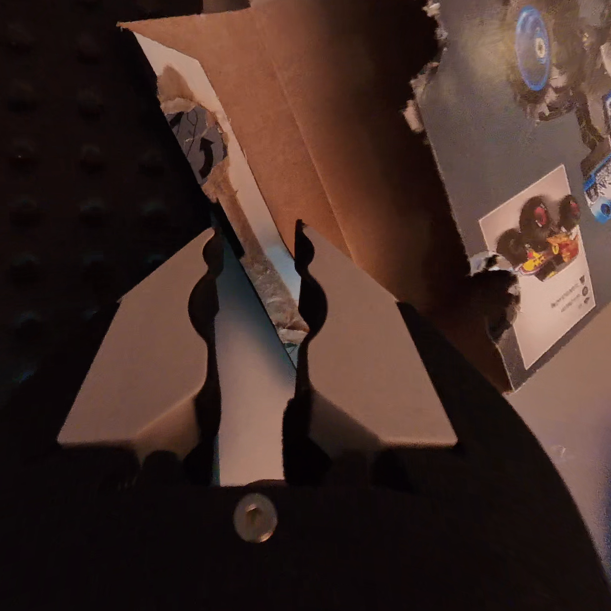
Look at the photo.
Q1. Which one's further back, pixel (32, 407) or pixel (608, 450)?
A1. Pixel (608, 450)

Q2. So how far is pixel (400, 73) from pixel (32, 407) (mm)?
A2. About 160 mm

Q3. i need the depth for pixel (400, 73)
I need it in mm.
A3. About 140 mm

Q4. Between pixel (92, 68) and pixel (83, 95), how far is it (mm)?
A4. About 11 mm

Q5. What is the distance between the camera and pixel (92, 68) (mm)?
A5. About 125 mm

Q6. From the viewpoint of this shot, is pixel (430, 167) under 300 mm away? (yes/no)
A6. Yes

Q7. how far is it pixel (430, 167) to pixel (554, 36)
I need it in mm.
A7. About 66 mm

